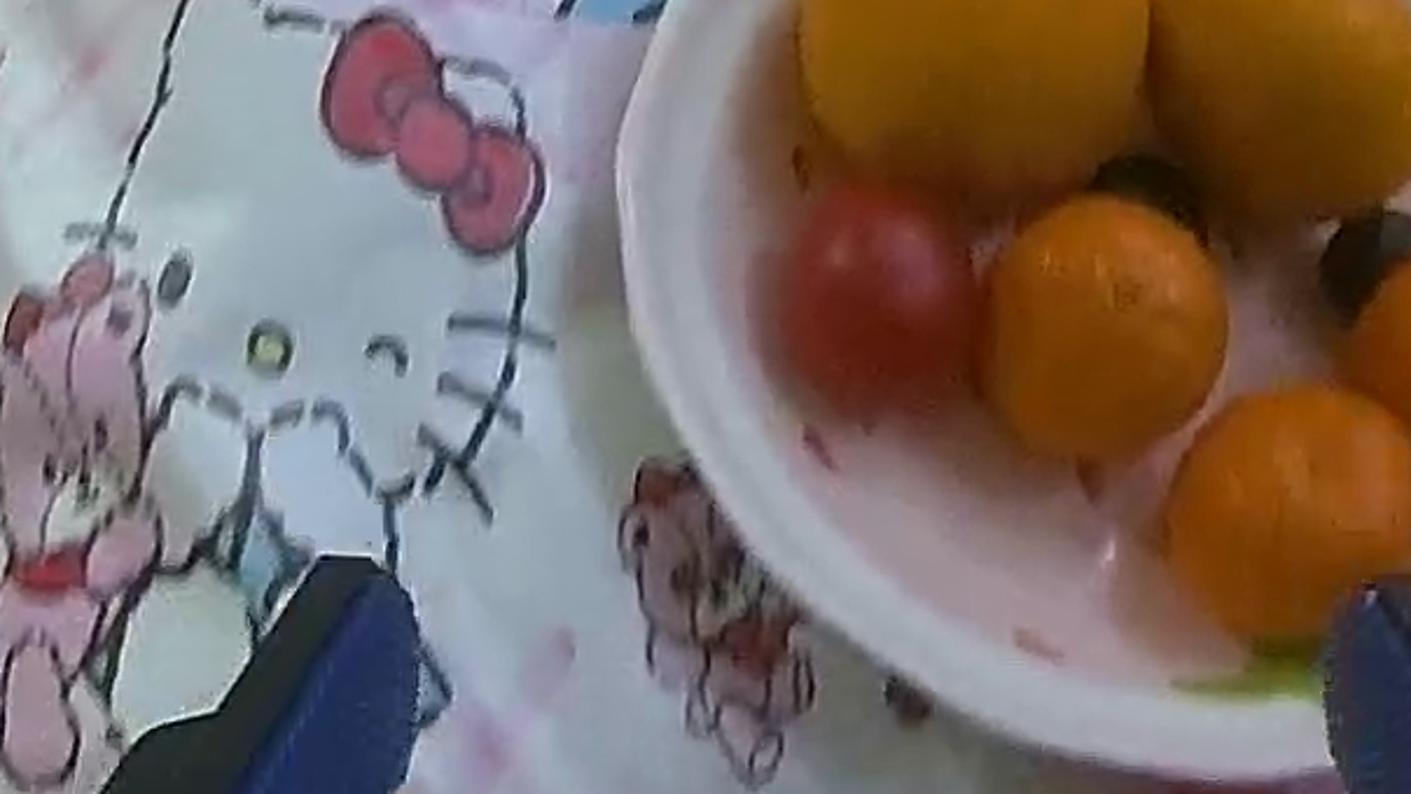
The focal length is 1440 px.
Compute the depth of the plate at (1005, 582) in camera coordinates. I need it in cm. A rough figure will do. 23 centimeters
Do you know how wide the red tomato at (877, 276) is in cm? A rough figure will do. 3 centimeters
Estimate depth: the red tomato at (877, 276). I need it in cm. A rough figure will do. 23 centimeters
